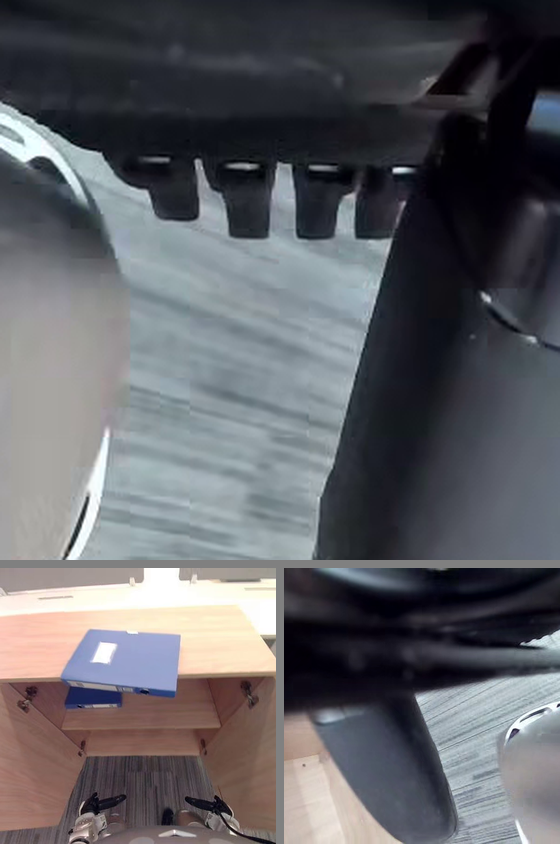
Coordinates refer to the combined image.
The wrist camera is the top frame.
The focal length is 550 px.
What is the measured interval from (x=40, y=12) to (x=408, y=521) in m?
0.055

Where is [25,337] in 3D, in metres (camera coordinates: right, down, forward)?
(-0.045, 0.010, 0.102)

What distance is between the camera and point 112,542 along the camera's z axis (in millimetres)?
574

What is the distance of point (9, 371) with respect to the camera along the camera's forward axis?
0.100 m

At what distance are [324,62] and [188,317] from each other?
0.587m

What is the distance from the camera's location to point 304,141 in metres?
0.077

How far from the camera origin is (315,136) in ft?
0.244

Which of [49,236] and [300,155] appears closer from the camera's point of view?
[300,155]

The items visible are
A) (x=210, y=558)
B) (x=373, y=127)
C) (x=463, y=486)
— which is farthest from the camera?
(x=210, y=558)

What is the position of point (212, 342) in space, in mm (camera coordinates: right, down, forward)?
(-75, 72, 631)

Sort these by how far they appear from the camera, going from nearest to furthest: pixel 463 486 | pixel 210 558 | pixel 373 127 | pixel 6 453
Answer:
pixel 463 486
pixel 373 127
pixel 6 453
pixel 210 558

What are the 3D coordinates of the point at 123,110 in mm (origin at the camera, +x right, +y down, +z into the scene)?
(-18, -19, 68)

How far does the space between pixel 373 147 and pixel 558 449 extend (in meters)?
0.045

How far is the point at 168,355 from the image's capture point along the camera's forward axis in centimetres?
61.5

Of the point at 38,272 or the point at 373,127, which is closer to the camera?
the point at 373,127

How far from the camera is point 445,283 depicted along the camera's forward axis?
4.7 cm

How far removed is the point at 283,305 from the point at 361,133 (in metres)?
0.595

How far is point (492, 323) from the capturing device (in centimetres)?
4.4

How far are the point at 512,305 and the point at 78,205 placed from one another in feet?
0.347

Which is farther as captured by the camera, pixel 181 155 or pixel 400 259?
pixel 181 155

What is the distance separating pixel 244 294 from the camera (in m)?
0.650

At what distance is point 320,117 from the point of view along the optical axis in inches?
2.63

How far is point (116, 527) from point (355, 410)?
0.597 metres
